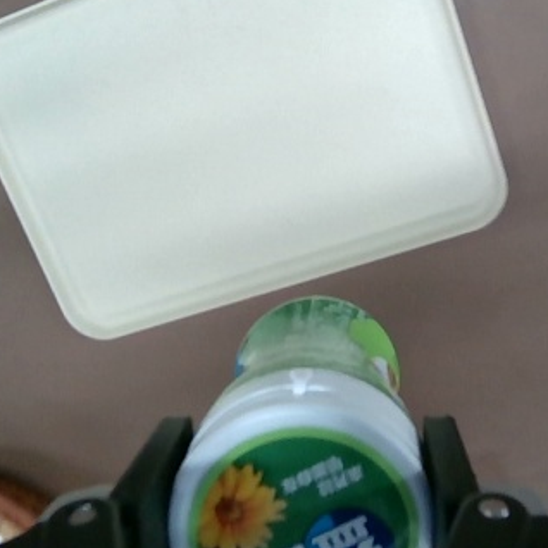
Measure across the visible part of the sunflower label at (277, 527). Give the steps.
Actual size ≈ 4.3 cm
Edges: (190, 527), (416, 527)
Apparent size = 416 − 190 = 226 px
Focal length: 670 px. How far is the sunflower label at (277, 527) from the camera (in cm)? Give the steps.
Distance from the camera = focal length × actual size / apparent size = 670 × 4.3 / 226 = 12.7 cm
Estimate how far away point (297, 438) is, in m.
0.125
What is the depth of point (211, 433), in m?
0.129
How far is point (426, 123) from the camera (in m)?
0.497
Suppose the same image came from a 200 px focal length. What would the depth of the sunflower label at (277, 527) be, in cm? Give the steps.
Distance from the camera = focal length × actual size / apparent size = 200 × 4.3 / 226 = 3.8 cm
